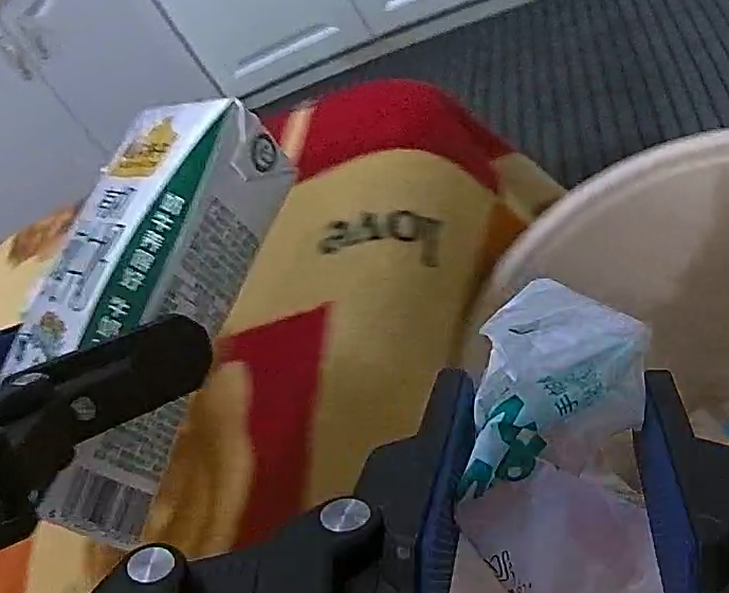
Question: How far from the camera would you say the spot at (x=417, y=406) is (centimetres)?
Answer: 23.7 centimetres.

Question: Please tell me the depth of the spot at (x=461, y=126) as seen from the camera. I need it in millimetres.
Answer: 352 millimetres.

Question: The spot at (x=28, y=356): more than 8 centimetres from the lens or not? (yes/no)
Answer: Yes.

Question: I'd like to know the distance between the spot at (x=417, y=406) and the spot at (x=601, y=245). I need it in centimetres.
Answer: 15.0 centimetres.

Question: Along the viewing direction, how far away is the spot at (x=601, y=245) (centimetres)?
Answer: 32.2 centimetres.

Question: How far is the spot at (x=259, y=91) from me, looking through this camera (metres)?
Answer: 1.650 metres.

